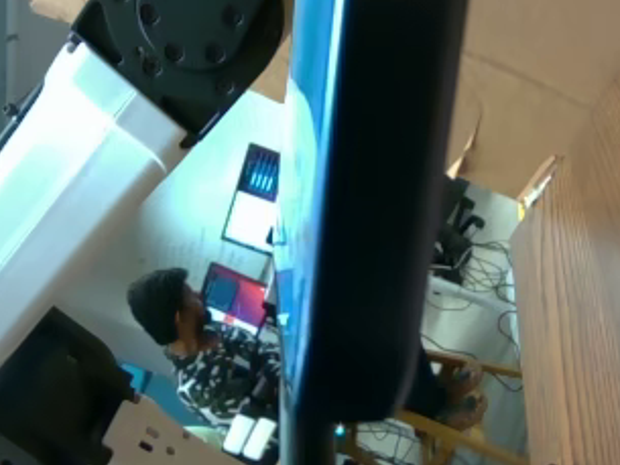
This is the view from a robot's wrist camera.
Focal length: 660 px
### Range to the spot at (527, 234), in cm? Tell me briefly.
Along the camera's viewing axis, the spot at (527, 234) is 79.6 cm out.

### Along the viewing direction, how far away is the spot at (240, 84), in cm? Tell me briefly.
The distance between the lens and the spot at (240, 84) is 23.2 cm.

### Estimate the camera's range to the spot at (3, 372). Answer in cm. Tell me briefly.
The spot at (3, 372) is at a depth of 32.6 cm.

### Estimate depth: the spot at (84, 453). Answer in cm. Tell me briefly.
From the lens, the spot at (84, 453) is about 33.4 cm away.

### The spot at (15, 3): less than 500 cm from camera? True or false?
true

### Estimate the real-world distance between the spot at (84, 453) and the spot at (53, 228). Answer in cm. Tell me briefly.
The estimated distance from the spot at (53, 228) to the spot at (84, 453) is 13.1 cm.

